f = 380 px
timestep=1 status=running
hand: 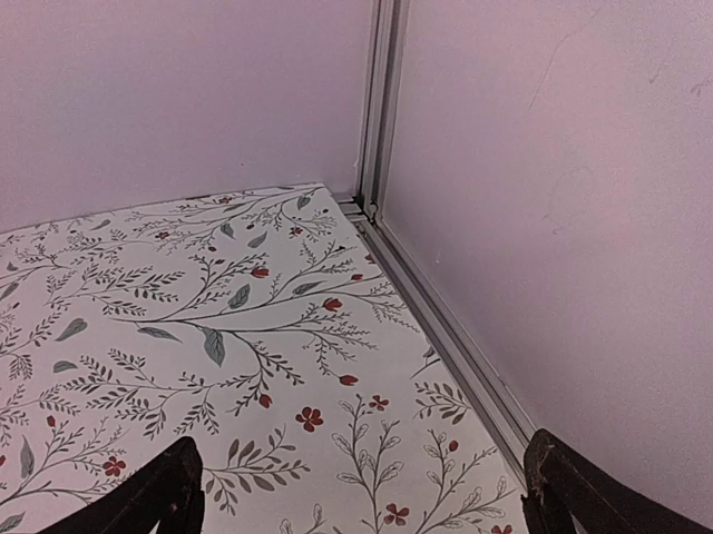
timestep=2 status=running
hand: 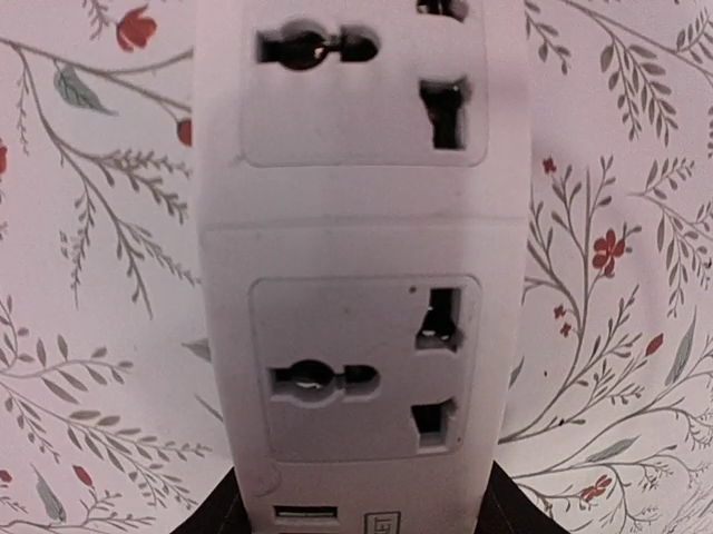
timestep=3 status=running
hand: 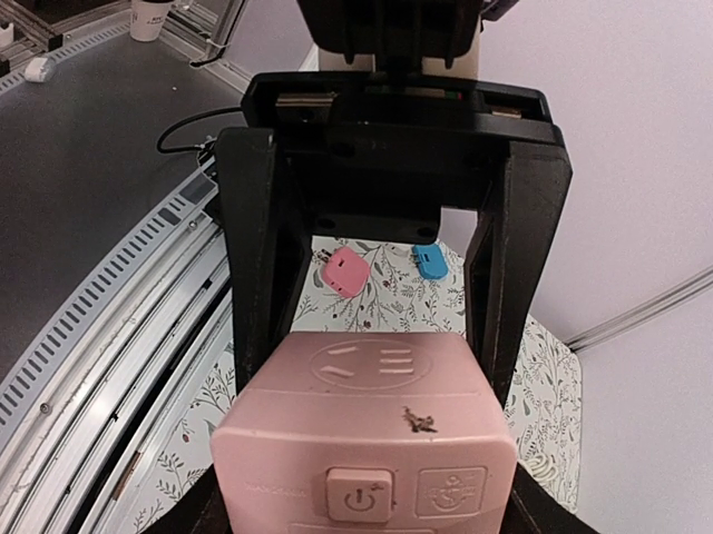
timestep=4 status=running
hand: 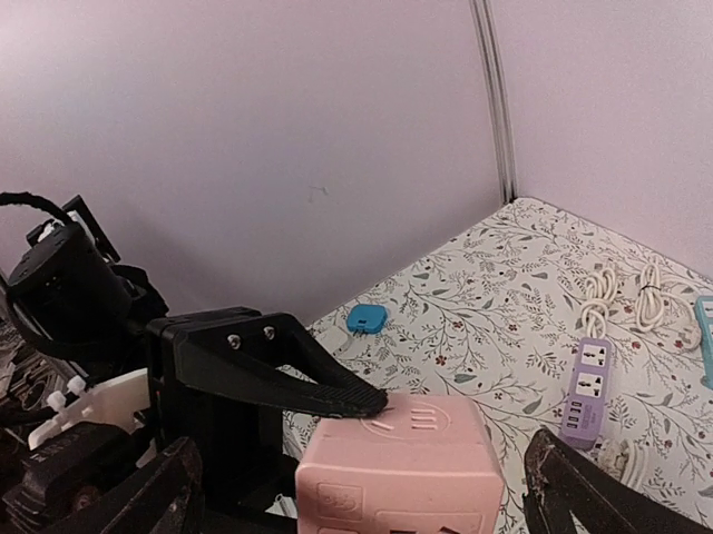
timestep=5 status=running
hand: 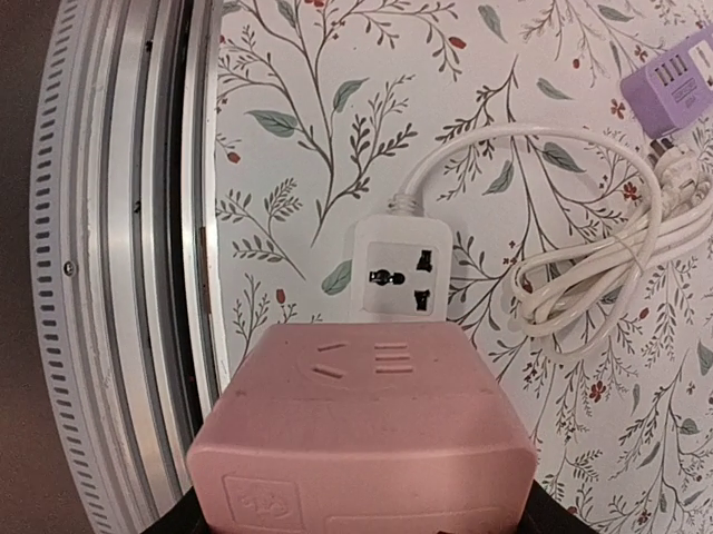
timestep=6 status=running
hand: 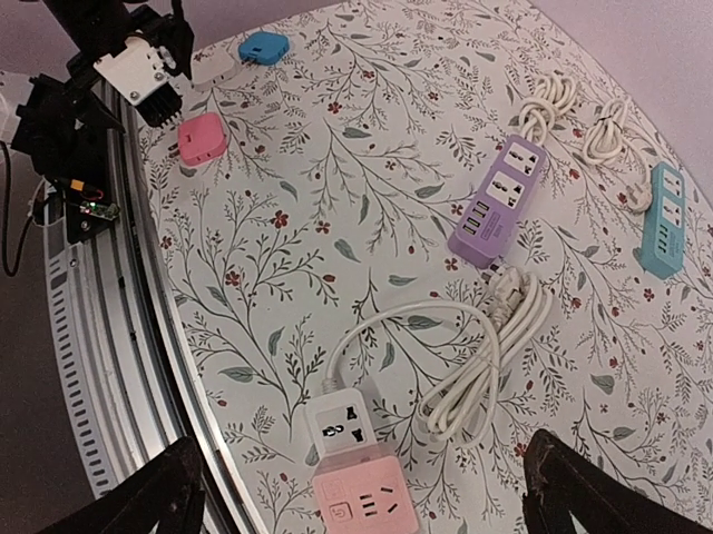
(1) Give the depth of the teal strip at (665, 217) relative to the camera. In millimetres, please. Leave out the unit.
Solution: 352
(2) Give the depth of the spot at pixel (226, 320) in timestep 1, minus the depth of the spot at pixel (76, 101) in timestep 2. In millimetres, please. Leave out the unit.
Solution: 210
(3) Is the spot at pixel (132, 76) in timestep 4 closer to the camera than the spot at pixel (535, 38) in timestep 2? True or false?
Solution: false
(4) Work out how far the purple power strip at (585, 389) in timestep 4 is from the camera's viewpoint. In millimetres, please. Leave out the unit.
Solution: 404
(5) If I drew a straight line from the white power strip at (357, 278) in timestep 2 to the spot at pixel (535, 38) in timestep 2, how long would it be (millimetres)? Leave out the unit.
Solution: 77
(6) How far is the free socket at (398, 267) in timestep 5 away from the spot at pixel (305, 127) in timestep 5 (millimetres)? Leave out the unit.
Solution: 100
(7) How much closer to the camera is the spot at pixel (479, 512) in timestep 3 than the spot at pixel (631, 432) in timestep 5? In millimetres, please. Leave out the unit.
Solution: 150
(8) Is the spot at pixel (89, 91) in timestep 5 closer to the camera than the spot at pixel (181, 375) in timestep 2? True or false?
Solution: false
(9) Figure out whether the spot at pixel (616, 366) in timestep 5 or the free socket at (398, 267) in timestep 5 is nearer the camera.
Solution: free socket at (398, 267) in timestep 5
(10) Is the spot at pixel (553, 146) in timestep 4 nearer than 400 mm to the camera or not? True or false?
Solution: false
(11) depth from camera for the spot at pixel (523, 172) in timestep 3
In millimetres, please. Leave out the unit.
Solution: 93
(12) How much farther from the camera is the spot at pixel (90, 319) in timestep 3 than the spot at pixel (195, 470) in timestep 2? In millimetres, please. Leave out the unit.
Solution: 228
